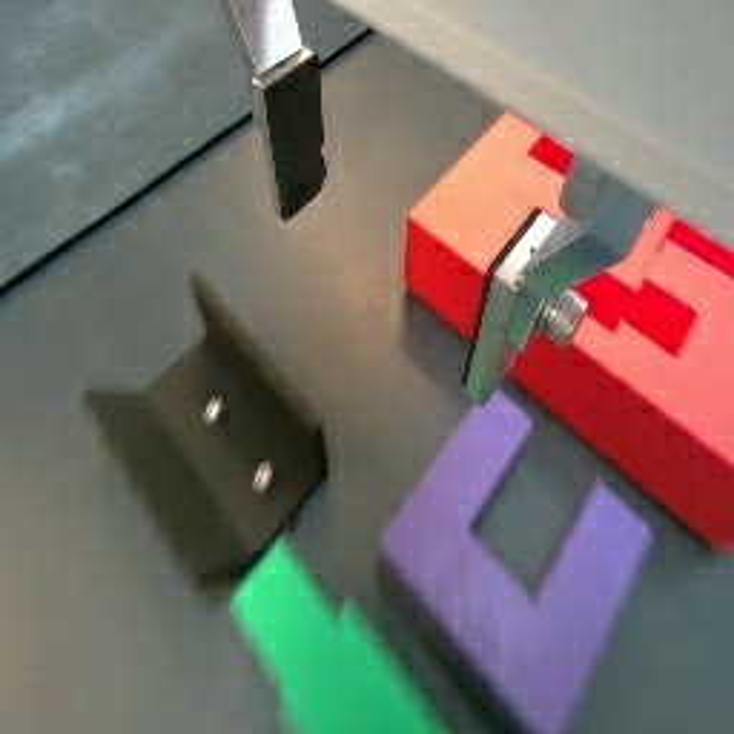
35 centimetres — is the spot at pixel (227,692) closer than that to the camera? yep
Determine whether the spot at pixel (276,101) is positioned at a distance of less than 8 centimetres from the camera. nope
Tell me how far into the scene the spot at pixel (457,130) sits, measured from the camera. Round it. Write numbers in words. forty-three centimetres
Can you tell me whether the spot at pixel (514,348) or the spot at pixel (190,463) is closer to the camera? the spot at pixel (514,348)
How far does the camera sit from the spot at pixel (53,488)? Round it. Write numbers in words. twenty-eight centimetres
Let me know the depth of the spot at pixel (397,580). Round it. Write numbers in words. twenty-three centimetres
